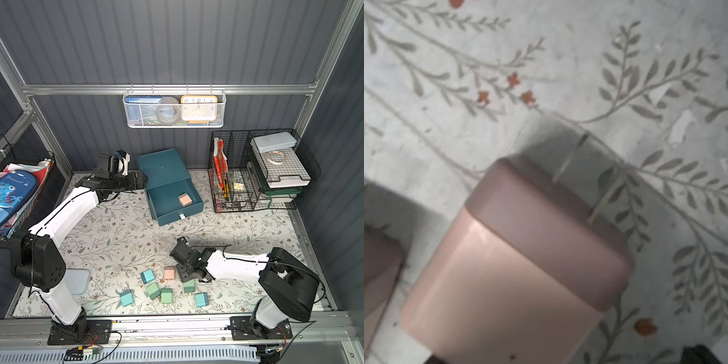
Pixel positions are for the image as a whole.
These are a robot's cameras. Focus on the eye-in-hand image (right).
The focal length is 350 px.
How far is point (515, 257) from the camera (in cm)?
8.1
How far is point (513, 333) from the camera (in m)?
0.081
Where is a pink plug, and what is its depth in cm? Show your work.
Pixel: (520, 285)
Edge pixels: (446, 231), (587, 335)
Apparent size = sqrt((587 - 446)**2 + (335 - 231)**2) = 175 px
Actual size ~ 4.0 cm
Distance = focal length * actual size / apparent size = 350 * 4.0 / 175 = 8.0 cm
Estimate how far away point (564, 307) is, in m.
0.082
